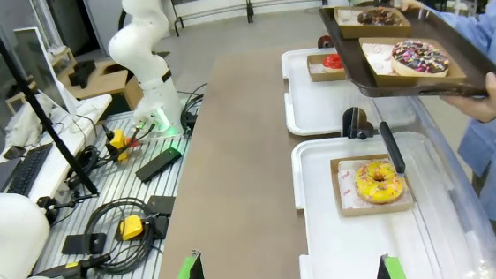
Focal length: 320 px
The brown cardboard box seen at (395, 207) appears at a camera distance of 55.0 cm.
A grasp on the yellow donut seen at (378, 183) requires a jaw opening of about 9.0 cm.
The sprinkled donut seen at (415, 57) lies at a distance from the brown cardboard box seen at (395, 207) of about 26.2 cm.
